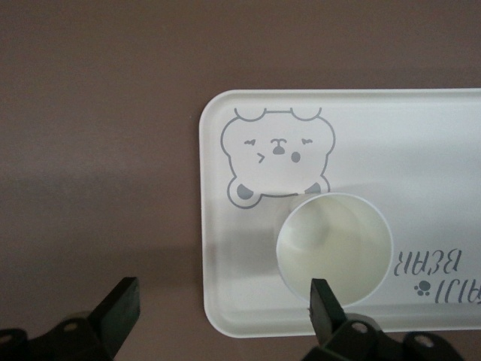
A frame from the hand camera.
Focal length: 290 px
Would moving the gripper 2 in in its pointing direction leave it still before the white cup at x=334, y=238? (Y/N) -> Y
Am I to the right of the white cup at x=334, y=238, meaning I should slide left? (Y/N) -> N
